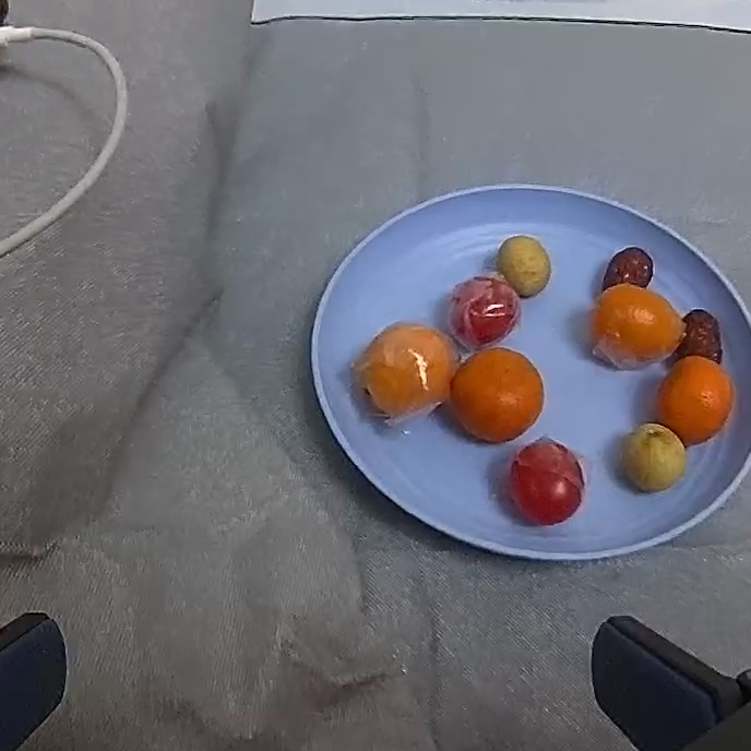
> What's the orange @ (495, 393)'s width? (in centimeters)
3.8 cm.
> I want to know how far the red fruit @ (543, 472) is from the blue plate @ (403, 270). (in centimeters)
12.7 cm.
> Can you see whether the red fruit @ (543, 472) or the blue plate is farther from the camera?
The blue plate.
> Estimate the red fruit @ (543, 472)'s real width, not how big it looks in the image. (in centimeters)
2.9 cm.
